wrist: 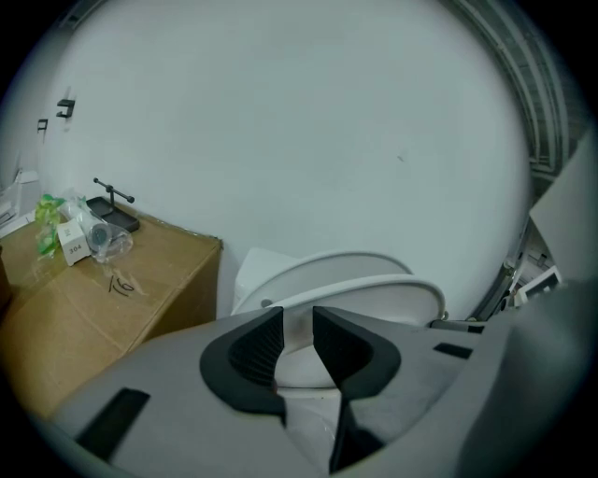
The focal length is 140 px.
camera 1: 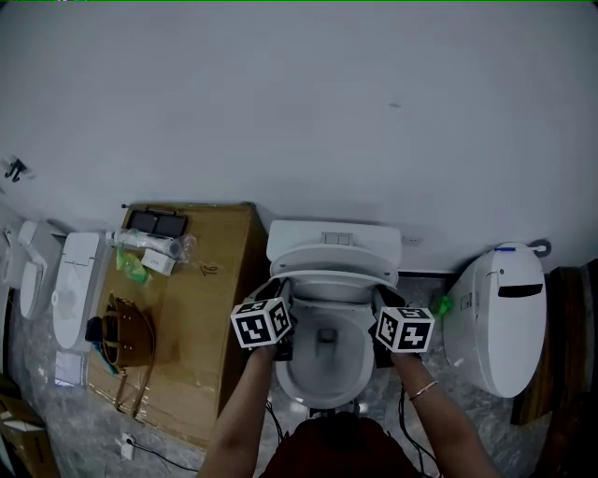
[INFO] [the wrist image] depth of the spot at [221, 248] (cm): 37.6
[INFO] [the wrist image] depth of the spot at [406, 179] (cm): 33.2
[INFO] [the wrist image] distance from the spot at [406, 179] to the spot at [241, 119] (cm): 46.0
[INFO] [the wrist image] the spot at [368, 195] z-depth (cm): 34.4
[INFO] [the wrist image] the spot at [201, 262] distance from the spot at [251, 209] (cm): 17.1
